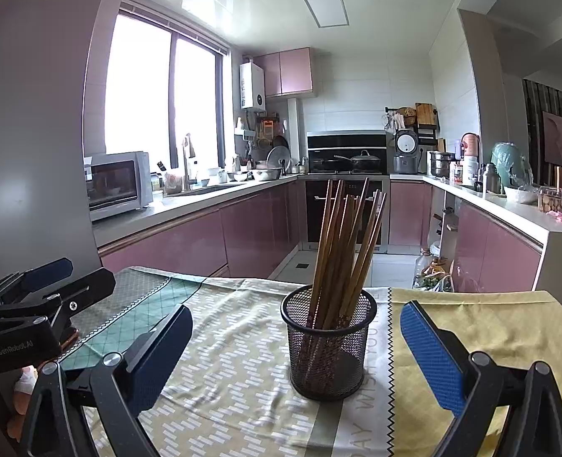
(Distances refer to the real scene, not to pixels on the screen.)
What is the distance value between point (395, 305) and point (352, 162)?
2.33 m

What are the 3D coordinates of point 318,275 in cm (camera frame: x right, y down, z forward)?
(3.8, 4.9, 26.2)

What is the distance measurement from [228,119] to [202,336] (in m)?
2.50

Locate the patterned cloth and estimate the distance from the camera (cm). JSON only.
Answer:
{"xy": [231, 385], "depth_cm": 24.8}

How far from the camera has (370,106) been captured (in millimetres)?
2606

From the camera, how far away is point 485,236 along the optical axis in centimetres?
82.2

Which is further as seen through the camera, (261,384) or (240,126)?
(240,126)

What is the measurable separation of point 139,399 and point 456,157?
2.23 meters

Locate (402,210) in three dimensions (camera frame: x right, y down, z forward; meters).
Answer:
(1.169, -0.178, 2.289)

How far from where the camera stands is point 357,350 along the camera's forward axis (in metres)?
0.21

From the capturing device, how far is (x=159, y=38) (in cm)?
146.3

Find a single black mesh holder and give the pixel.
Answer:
(328,343)

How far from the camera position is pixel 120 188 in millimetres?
902

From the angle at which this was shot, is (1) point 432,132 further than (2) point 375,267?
Yes

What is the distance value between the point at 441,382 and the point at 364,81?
3.18m

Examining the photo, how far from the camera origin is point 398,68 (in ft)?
7.71

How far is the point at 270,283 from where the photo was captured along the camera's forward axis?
465mm

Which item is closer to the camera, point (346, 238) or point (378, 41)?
point (346, 238)

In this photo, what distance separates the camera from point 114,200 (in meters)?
0.88
